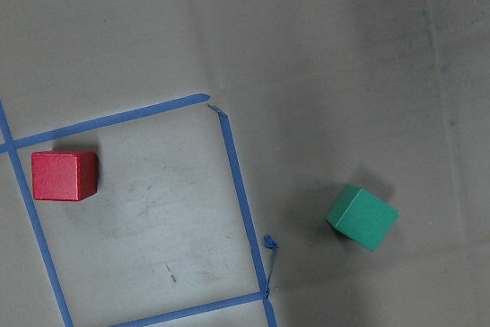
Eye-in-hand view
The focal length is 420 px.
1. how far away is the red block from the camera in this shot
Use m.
It's about 0.422 m away.
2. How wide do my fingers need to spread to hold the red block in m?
Around 0.066 m, I'd say.
